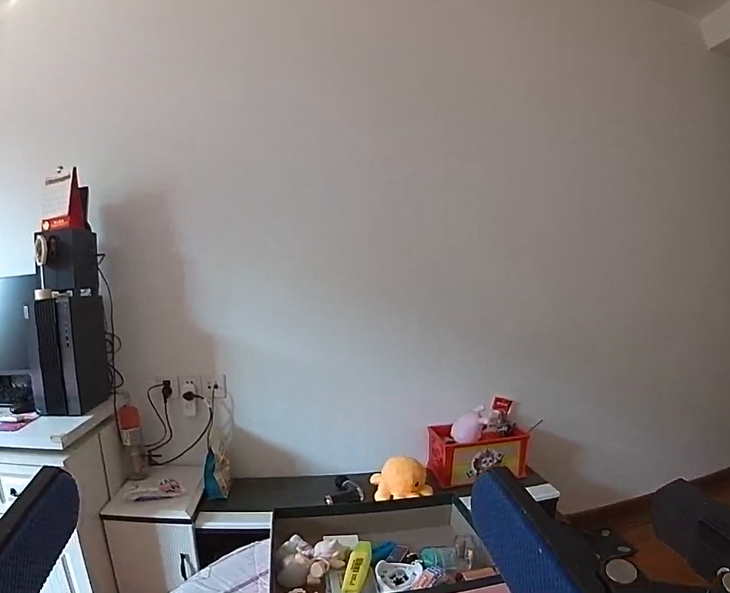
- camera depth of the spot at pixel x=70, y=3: 151 cm
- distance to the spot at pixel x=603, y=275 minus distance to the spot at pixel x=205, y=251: 25 cm
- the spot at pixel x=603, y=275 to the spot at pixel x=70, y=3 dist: 260 cm
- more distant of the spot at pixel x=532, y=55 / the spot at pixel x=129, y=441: the spot at pixel x=532, y=55
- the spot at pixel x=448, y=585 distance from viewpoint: 44 cm
